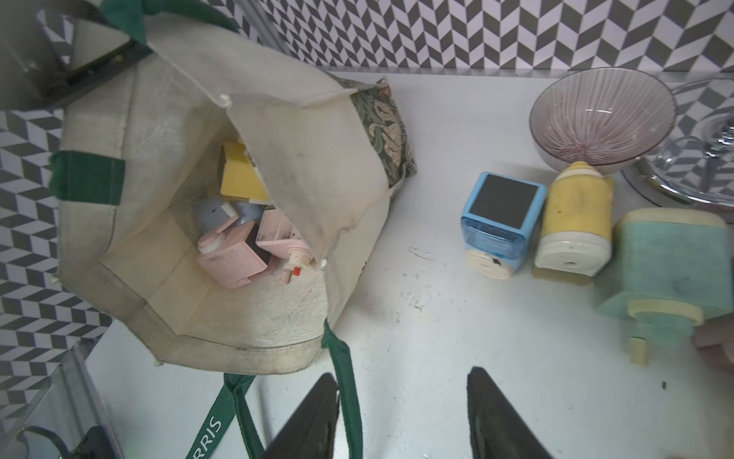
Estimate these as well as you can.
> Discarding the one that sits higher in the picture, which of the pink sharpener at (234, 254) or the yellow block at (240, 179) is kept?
the pink sharpener
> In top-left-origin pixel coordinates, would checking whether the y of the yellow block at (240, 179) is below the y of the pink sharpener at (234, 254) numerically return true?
yes
